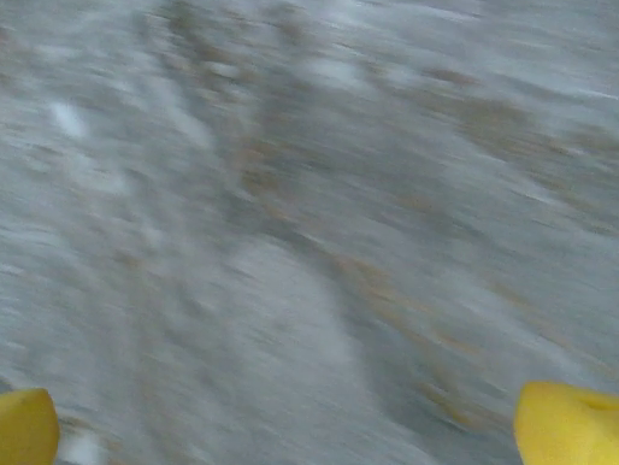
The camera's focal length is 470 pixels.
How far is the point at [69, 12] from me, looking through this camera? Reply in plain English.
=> It's roughly 28.3 cm from the lens.
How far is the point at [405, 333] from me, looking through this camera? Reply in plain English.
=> It's roughly 20.4 cm from the lens.
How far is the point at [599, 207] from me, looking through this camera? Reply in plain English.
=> It's roughly 20.4 cm from the lens.
